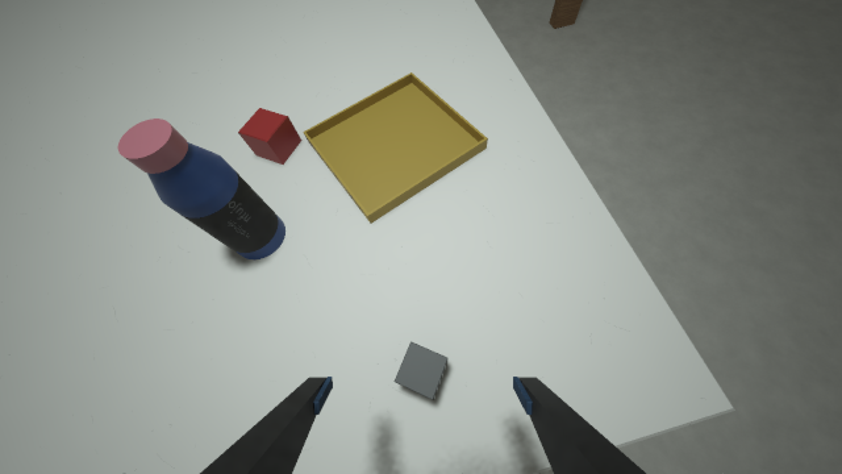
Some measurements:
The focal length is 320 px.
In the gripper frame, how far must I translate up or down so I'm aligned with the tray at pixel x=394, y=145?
The tray is 5.3 inches up.

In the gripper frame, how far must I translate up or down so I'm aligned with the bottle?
The bottle is 3.2 inches up.

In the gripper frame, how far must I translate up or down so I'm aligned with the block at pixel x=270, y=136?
The block at pixel x=270, y=136 is 5.4 inches up.

